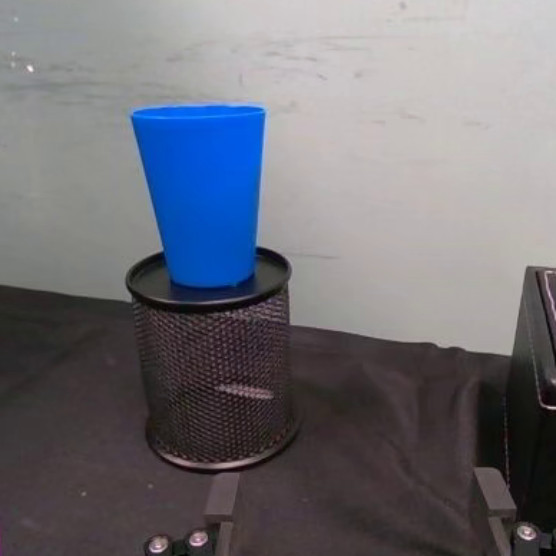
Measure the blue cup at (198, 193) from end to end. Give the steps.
Actual size ≈ 9.3 cm
Endpoints: (198, 106), (198, 287)
Size in the image = 287 − 106 = 181 px
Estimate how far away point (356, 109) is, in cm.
66.2
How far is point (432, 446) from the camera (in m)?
0.307
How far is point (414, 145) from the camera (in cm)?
66.0
